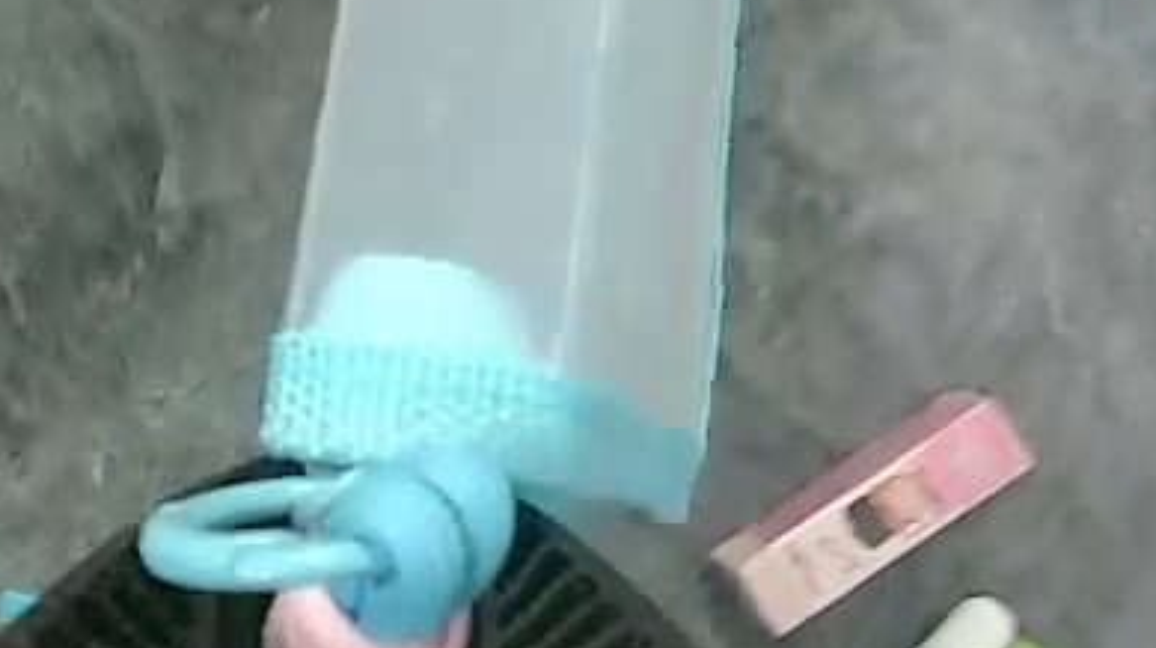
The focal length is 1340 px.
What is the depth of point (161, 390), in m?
0.242
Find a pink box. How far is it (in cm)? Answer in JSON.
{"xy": [931, 471], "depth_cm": 25.0}
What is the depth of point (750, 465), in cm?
25.8
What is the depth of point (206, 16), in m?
0.243
